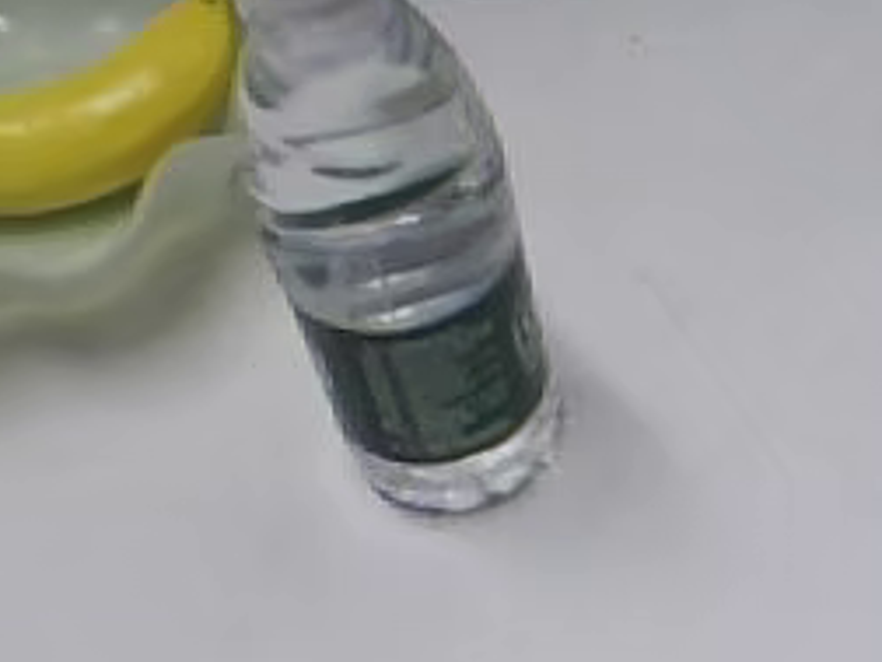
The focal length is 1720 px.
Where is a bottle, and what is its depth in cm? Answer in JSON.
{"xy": [379, 173], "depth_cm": 36.6}
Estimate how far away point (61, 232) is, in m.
0.534
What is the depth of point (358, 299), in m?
0.390
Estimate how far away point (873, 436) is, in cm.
46.0
